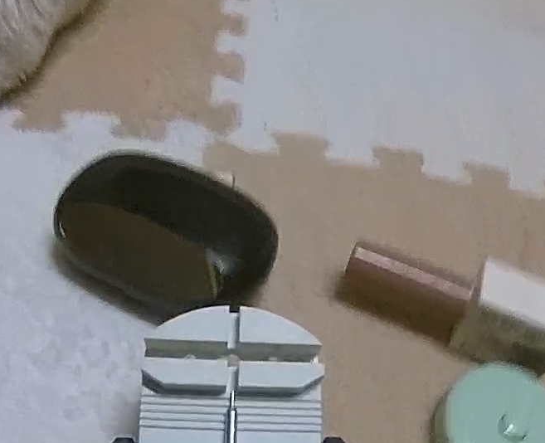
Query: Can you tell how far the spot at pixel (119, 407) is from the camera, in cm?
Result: Roughly 18.4 centimetres from the viewpoint.
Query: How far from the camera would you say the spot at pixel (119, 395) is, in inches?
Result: That's 7.4 inches.
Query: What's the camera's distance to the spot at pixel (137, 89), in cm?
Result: The depth is 29.8 centimetres.
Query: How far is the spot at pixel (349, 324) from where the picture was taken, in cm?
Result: Looks like 22.1 centimetres.
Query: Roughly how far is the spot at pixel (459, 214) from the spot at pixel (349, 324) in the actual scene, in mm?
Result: Looks like 87 millimetres.
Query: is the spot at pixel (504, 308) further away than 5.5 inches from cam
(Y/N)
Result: Y
